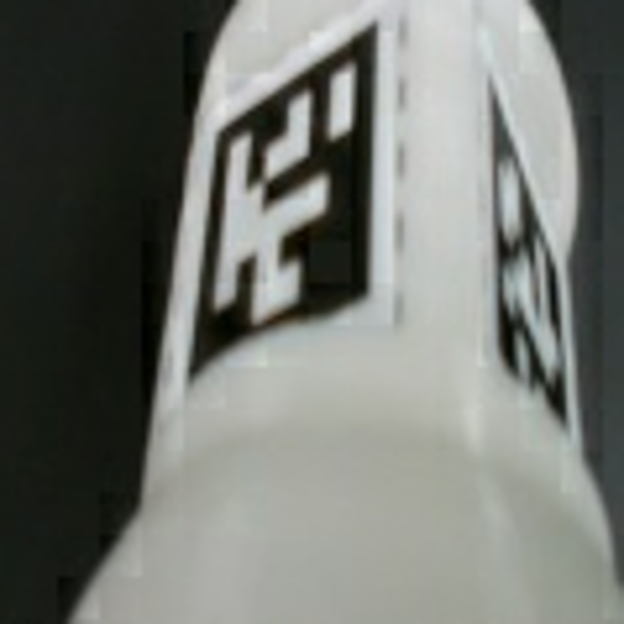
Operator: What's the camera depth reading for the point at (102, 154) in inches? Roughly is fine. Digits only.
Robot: 7
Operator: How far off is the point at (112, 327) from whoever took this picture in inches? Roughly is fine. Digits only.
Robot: 6
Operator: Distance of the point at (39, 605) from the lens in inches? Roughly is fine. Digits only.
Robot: 6
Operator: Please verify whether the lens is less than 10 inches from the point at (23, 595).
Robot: Yep.
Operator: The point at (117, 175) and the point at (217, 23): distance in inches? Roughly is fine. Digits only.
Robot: 1
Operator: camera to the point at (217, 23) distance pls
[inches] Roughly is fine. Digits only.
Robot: 7
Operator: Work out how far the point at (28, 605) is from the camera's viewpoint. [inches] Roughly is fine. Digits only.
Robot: 6
